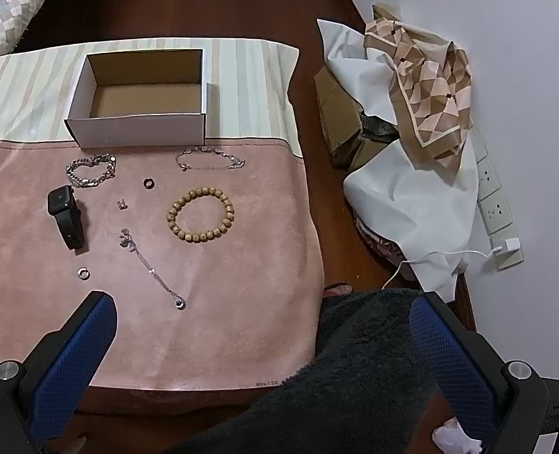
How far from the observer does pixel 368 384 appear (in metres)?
0.308

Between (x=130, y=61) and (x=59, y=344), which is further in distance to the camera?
(x=130, y=61)

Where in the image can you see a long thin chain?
(151, 268)

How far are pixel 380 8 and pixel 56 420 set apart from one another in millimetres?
1158

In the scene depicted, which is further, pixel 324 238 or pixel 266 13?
pixel 266 13

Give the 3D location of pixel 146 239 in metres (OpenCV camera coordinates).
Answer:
(-0.160, 0.017, 0.401)

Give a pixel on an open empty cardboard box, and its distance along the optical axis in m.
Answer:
(143, 103), 0.461 m

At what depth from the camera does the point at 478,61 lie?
690 mm

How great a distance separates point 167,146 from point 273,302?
0.811 feet

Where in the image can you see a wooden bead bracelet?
(200, 215)

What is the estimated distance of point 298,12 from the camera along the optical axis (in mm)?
1252

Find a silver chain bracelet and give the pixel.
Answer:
(91, 170)

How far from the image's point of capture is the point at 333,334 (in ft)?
1.323

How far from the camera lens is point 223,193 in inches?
17.20

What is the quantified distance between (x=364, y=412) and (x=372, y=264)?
665 millimetres

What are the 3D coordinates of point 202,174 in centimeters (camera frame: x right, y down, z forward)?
(-10.0, -6.8, 44.4)

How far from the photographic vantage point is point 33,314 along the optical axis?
33.9 cm

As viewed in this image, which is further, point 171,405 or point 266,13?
point 266,13

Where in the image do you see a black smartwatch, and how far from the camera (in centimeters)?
[67, 216], 34.8 centimeters

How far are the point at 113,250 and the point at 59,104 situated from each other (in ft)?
0.837

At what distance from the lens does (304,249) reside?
44.1cm

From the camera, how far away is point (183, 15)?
1.134 m

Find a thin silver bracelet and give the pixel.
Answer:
[208,157]
